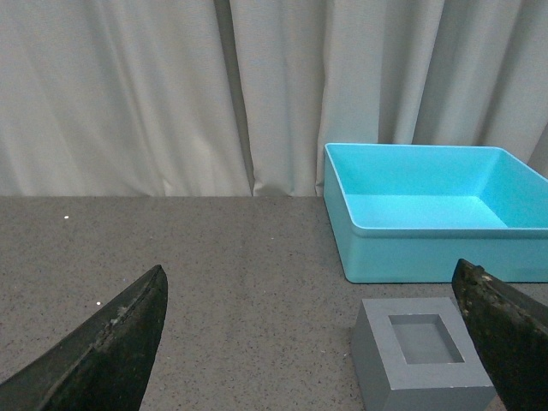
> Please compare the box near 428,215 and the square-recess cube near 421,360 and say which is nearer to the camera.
The square-recess cube
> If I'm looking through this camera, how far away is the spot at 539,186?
52.1 cm
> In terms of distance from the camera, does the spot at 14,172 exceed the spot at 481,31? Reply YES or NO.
YES
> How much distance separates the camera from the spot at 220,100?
52.9 cm
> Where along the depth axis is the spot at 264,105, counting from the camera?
52.0 cm
